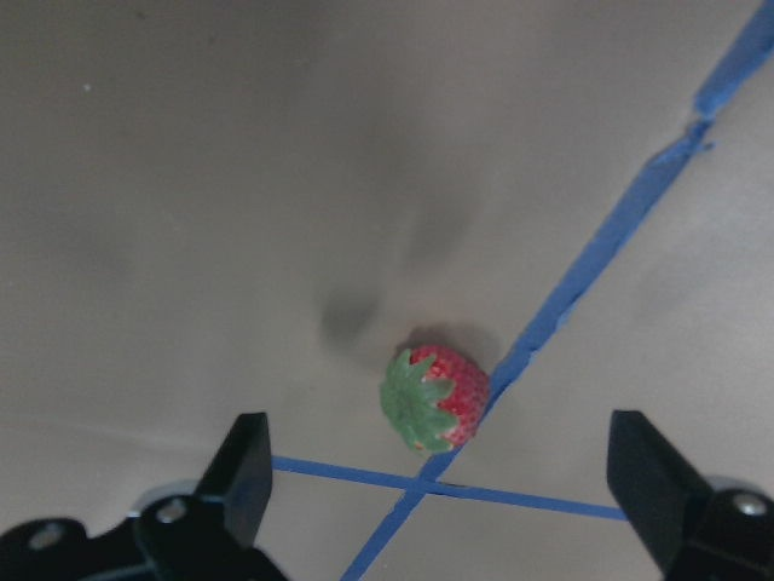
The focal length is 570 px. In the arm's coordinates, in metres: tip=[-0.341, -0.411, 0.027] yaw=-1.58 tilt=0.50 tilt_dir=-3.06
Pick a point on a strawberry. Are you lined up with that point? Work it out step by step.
Strawberry: at (433, 390)
Where the gripper would land: (437, 426)
Error right in the picture ≈ -0.001 m
Error up in the picture ≈ 0.008 m
Picture right, in the arm's axes = (cos(yaw), sin(yaw)) = (cos(-1.58), sin(-1.58)) = (-0.009, -1.000)
Picture up, in the arm's axes = (-sin(yaw), cos(yaw)) = (1.000, -0.009)
Move = error right × picture right + error up × picture up = -0.001 × (-0.009, -1.000) + 0.008 × (1.000, -0.009) = (0.008, 0.001) m
Target = tip + move = (-0.341, -0.411) + (0.008, 0.001) = (-0.333, -0.410) m
Distance to move = √(0.008² + 0.001²) = 0.008 m
Lined up (within 0.02 m)? 0.008 < 0.02, so yes
